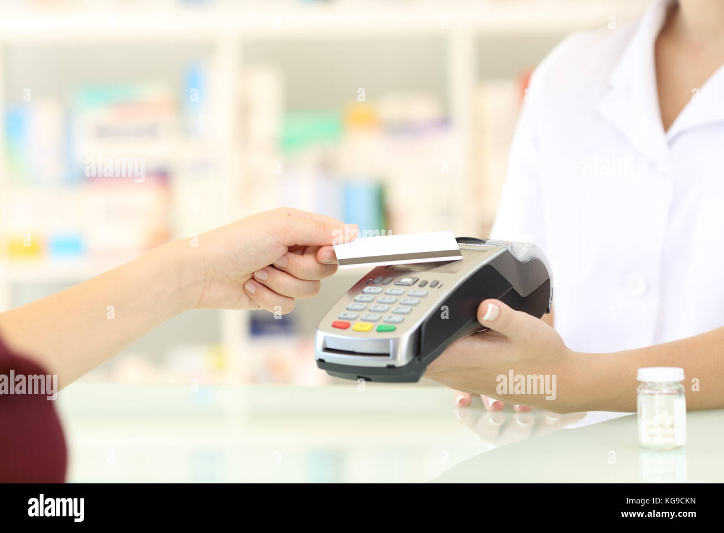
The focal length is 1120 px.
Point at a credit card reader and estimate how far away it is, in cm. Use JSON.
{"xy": [427, 309], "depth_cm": 68.9}
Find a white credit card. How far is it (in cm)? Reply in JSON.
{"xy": [398, 250], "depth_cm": 76.8}
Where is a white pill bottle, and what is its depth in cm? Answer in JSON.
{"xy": [661, 407], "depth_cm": 68.5}
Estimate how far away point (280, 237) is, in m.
0.883
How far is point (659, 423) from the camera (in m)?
0.684
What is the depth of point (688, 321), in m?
1.029
